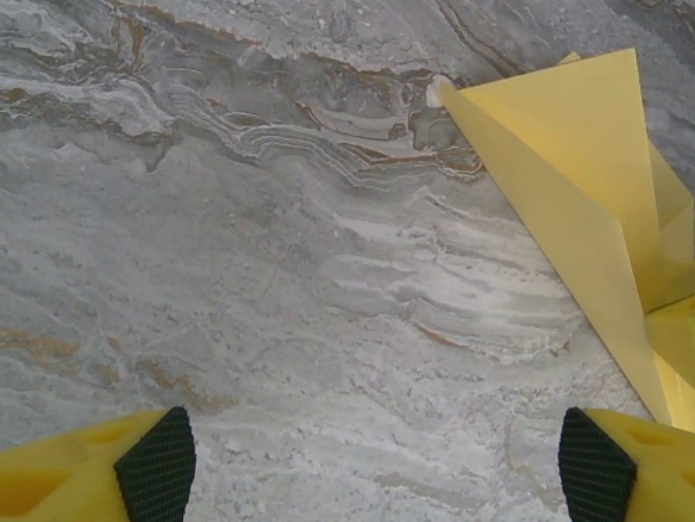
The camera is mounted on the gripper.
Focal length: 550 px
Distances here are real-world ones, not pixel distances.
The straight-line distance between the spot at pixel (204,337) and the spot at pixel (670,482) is 15.8 cm.
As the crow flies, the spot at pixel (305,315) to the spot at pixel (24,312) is 9.3 cm.
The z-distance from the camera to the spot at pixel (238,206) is 21.0 cm.
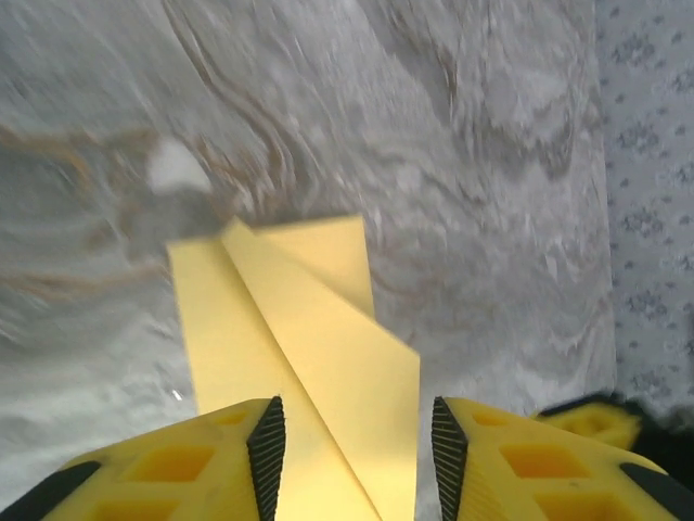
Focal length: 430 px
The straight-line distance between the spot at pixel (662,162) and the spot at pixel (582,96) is 16.8 cm.
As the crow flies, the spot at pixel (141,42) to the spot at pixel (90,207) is 5.6 cm.
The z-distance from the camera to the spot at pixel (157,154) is 13.9 cm.
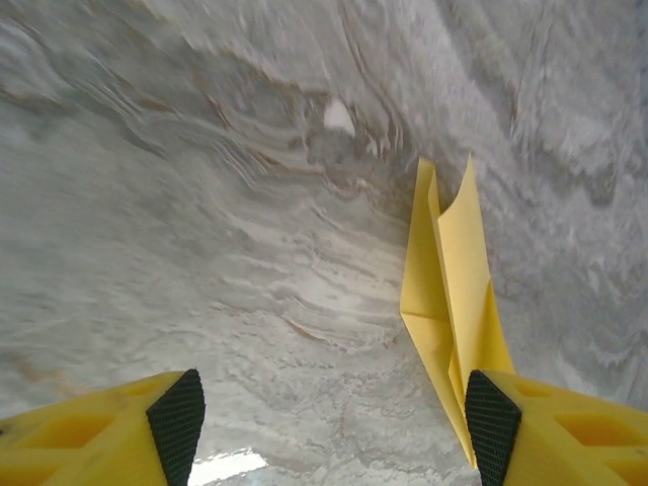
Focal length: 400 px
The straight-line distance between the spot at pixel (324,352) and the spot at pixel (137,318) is 9.0 cm.
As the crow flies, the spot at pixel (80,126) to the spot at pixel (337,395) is 16.1 cm.
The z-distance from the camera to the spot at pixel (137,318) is 14.5 cm.
